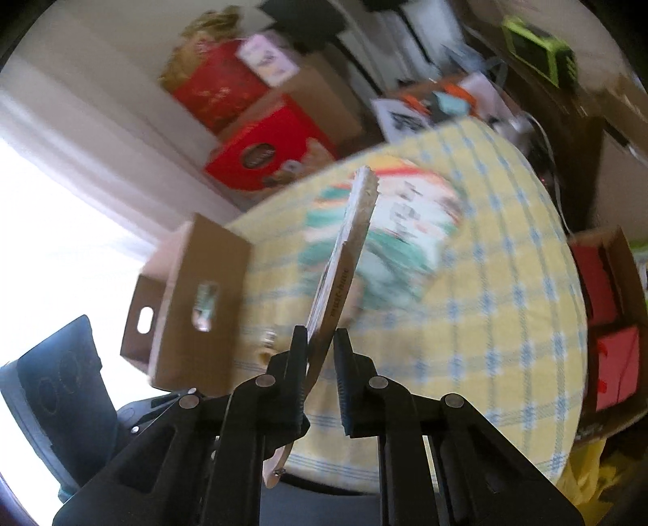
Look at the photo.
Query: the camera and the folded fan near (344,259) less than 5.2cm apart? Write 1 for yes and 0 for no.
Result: 0
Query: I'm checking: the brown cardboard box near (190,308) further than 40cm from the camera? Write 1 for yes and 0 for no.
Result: 0
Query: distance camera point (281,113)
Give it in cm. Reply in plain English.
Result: I'd estimate 51.5cm.
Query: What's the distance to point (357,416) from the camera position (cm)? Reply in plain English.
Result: Roughly 6.7cm from the viewpoint.
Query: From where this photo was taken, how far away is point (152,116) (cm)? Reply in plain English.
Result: Looks like 48.2cm.
